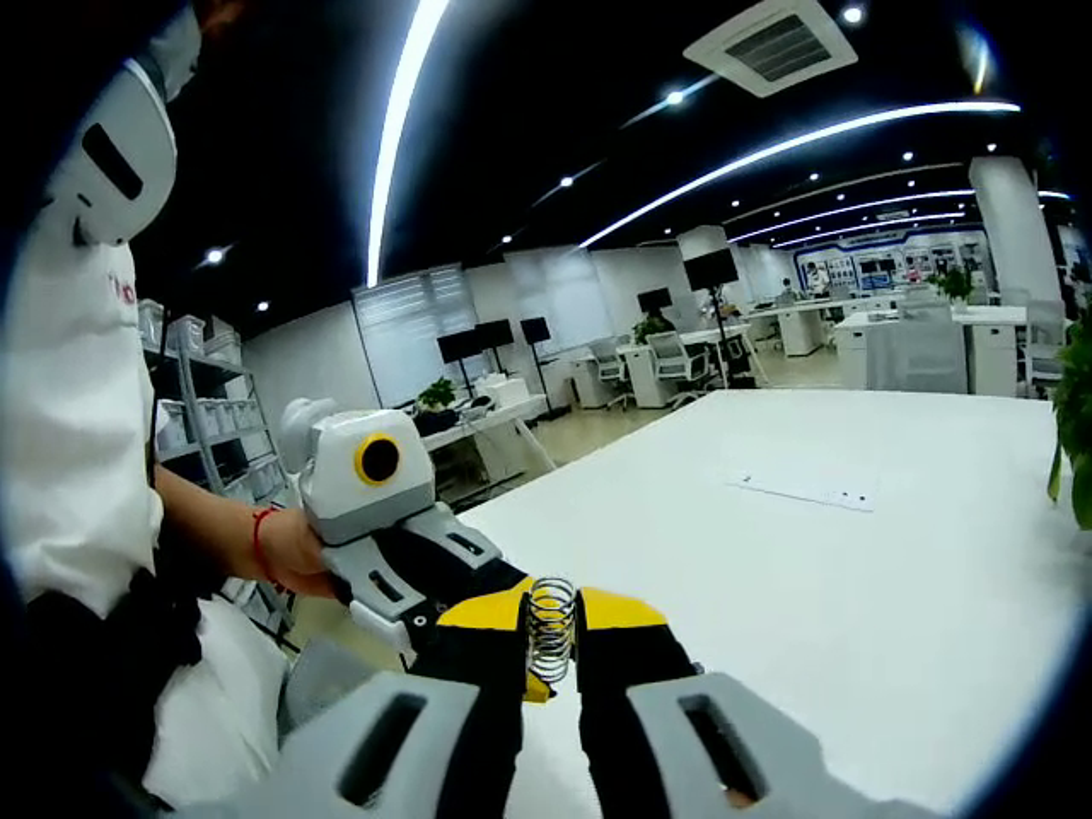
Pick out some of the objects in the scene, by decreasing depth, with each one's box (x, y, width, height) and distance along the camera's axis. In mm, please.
black monitor: [636, 288, 36, 26], 5608 mm
white window blind: [505, 247, 108, 106], 5359 mm
black monitor: [520, 317, 31, 28], 4964 mm
black monitor: [476, 319, 38, 31], 4676 mm
white office chair: [589, 340, 47, 71], 4601 mm
black monitor: [437, 329, 44, 34], 4424 mm
white window blind: [355, 268, 130, 138], 4374 mm
white office chair: [645, 331, 67, 79], 3685 mm
black monitor: [684, 247, 55, 43], 3228 mm

